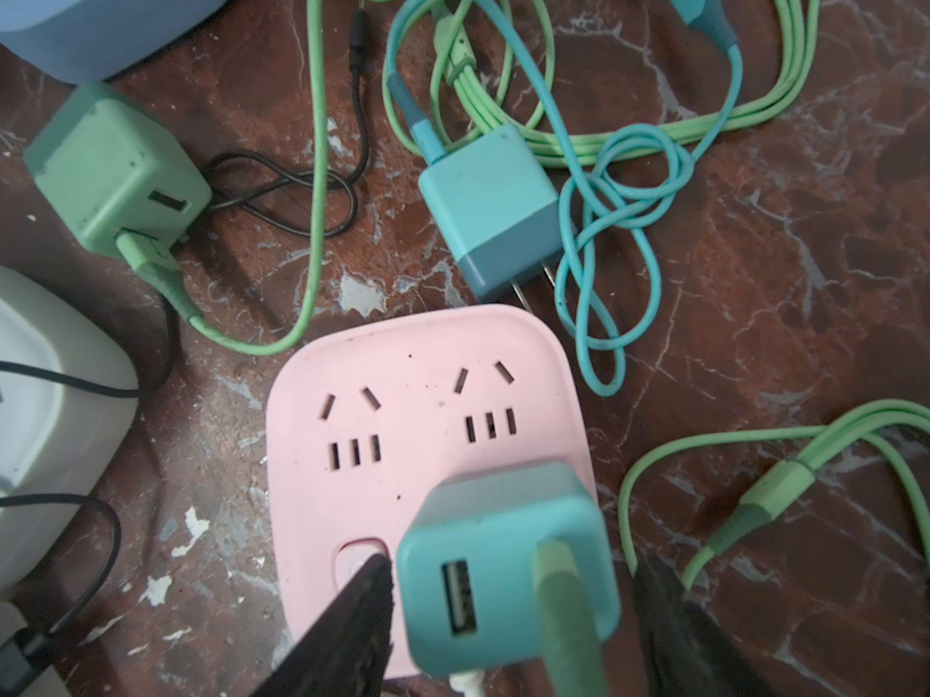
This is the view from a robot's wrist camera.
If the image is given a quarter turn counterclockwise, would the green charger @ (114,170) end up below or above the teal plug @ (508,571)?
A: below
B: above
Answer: A
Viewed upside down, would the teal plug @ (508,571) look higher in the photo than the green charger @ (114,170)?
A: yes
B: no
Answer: A
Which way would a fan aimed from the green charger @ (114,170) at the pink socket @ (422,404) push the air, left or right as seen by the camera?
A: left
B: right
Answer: B
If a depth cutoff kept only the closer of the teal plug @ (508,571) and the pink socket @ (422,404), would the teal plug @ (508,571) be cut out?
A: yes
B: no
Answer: B
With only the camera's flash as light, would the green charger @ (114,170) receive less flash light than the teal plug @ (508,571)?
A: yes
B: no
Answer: A
